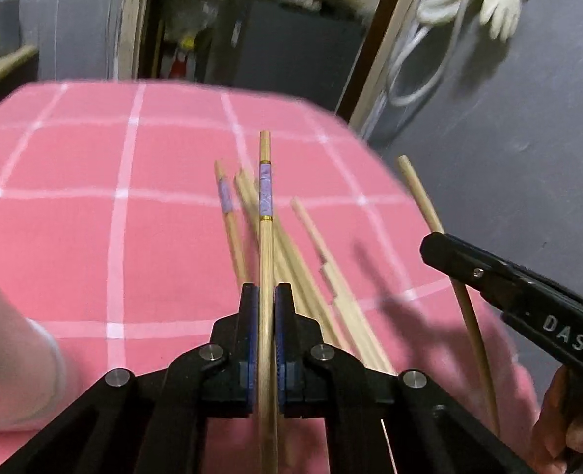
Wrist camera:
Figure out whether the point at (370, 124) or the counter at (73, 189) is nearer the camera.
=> The counter at (73, 189)
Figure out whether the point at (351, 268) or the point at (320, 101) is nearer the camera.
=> The point at (351, 268)
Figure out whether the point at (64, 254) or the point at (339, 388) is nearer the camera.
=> The point at (339, 388)
